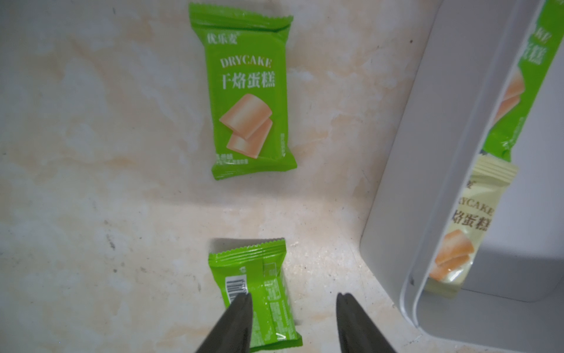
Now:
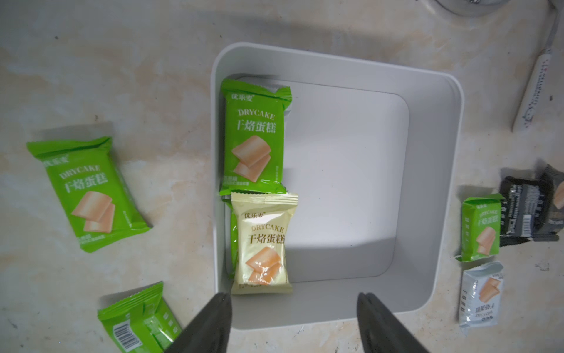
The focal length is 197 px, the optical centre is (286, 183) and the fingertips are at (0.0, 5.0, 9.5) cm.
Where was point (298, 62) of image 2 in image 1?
out of view
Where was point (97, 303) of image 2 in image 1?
[207, 245]
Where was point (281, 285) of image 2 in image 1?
[453, 285]
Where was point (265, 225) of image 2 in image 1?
[468, 200]
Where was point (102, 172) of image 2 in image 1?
[271, 71]
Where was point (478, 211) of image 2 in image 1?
out of view
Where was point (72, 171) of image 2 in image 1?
[237, 59]
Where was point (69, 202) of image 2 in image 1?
[220, 102]
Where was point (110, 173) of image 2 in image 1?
[280, 75]
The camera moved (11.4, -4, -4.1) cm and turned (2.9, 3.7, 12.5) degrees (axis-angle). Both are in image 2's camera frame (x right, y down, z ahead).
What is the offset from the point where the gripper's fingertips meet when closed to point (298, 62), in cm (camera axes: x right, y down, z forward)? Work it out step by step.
Same point in image 1: out of view, so can't triangulate
Depth ≈ 13.5 cm
Right of the camera ≈ 0.9 cm
Down from the camera ≈ -7.7 cm
From the fingertips = (right, down, depth) − fingertips = (0.9, -7.7, 13.5) − (0.0, 5.0, 9.5) = (0.9, -12.7, 4.0) cm
Is that point where the fingertips would close? no
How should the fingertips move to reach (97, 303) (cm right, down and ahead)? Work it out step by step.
Same point in image 1: (207, 245)
Lens distortion: small
Corrected for the turn = (207, 245) rotated by (-2.9, -3.7, -12.5) degrees = (208, 276)
Parallax in x = 208 − 97 = 111 px
Pixels from centre = 208 − 286 = -78 px
Depth = (focal length × move right − pixels from centre × move ahead) ÷ parallax = (197 × 11.4 − (-78) × (-4.1)) ÷ 111 = (2245.8 − 319.8) ÷ 111 = 1926 ÷ 111 = 17.4 cm
Right of the camera ≈ -16.7 cm
Down from the camera ≈ 9.9 cm
From the fingertips = (right, down, depth) − fingertips = (-16.7, 9.9, 17.4) − (0.0, 5.0, 9.5) = (-16.7, 4.9, 7.9) cm
Is that point where the fingertips would close? no
